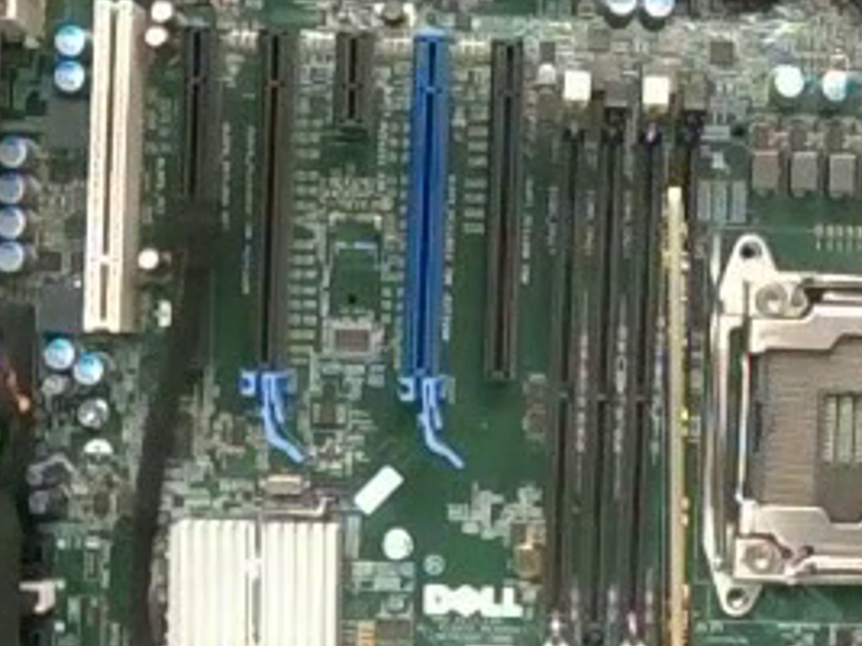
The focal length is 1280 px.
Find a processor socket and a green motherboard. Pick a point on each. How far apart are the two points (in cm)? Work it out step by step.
Processor socket: at (844, 421), depth ≈ 34.9 cm
Green motherboard: at (502, 437), depth ≈ 34.7 cm
Difference in the image plane ≈ 9.4 cm
Depth difference = 34.9 - 34.7 = 0.2 cm
Total distance = √(difference in the image plane² + depth difference²) = √(9.4² + 0.2²) = 9.4 cm
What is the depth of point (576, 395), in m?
0.35
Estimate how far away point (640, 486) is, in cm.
34.7
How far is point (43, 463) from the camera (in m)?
0.34
